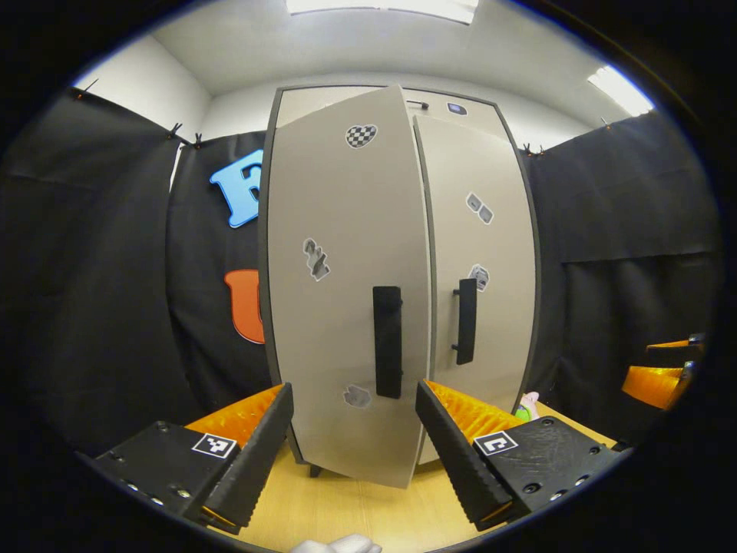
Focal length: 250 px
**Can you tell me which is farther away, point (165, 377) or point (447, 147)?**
point (165, 377)

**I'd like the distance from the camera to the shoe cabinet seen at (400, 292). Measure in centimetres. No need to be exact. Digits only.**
28

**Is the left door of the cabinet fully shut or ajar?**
The left door of the cabinet is ajar.

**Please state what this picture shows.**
The picture shows a wide-angle view of a pale cabinet with two doors and black handles, with the two orange-padded fingers of a gripper in the foreground.

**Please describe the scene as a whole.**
A pale cabinet with a dark frame, black handles and several stickers stands on a light wooden surface, surrounded by black fabric hung along the walls. A blue letter and a red-orange letter-like shape are visible to the left of the cabinet. Black gripper parts with orange pads and printed markers extend into the foreground, and bright lights are visible on the ceiling.

